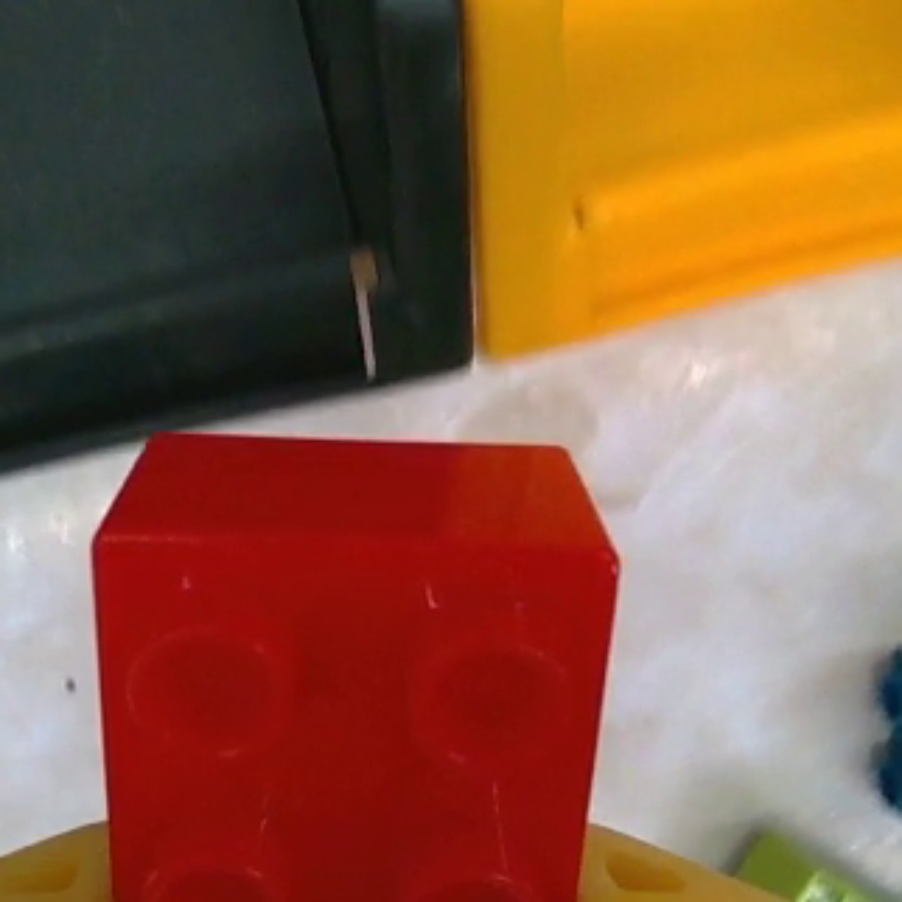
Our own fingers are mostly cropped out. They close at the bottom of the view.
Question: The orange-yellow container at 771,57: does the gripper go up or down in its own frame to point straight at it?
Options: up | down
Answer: up

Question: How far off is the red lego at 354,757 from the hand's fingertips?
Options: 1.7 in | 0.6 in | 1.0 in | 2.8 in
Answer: 1.0 in

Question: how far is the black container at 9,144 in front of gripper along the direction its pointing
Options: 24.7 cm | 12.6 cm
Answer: 12.6 cm

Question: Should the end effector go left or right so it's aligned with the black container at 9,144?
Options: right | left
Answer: left

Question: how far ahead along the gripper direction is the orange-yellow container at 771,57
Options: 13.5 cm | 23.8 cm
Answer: 13.5 cm

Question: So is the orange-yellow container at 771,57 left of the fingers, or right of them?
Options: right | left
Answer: right

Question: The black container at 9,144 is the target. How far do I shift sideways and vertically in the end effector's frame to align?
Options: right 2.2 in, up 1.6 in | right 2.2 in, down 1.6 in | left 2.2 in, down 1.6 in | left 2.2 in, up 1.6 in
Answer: left 2.2 in, up 1.6 in

